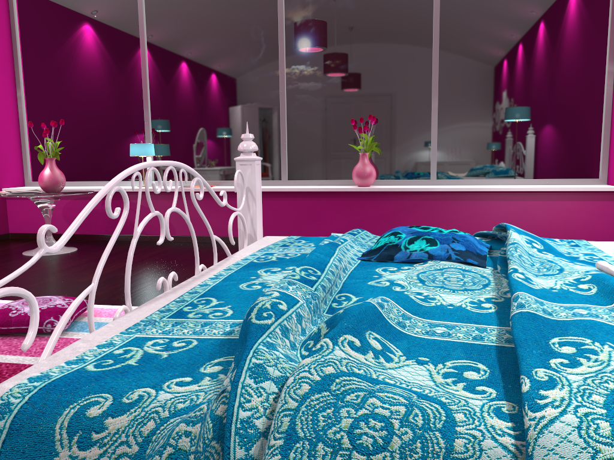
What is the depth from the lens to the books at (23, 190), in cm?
433.7
